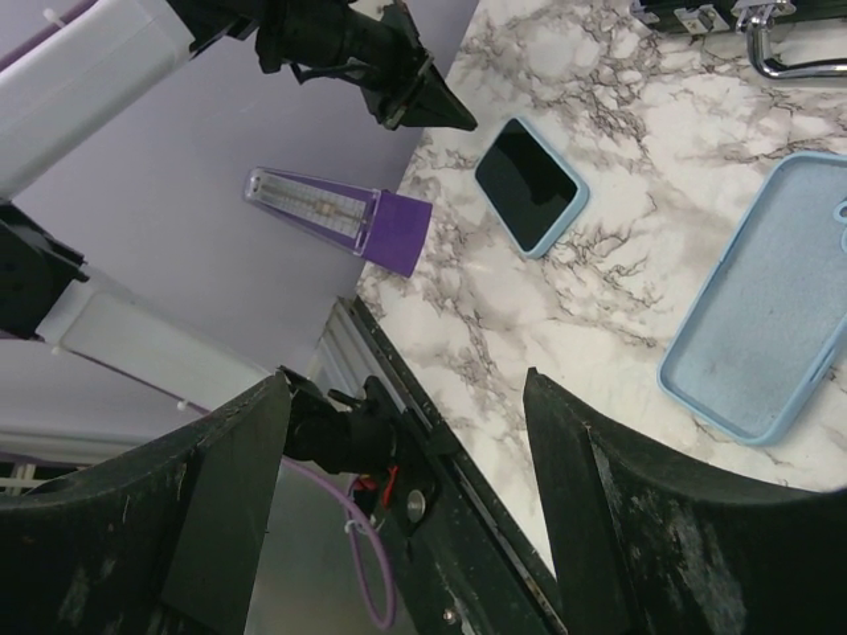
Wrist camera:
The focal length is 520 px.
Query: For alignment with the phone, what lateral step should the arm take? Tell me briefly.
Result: Looks like 10.0cm to the right.
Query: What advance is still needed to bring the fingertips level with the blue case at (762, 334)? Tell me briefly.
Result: Still 9.0cm.
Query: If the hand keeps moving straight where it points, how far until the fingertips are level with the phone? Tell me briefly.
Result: 29.0cm ahead.
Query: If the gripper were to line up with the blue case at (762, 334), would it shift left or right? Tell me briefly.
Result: Right!
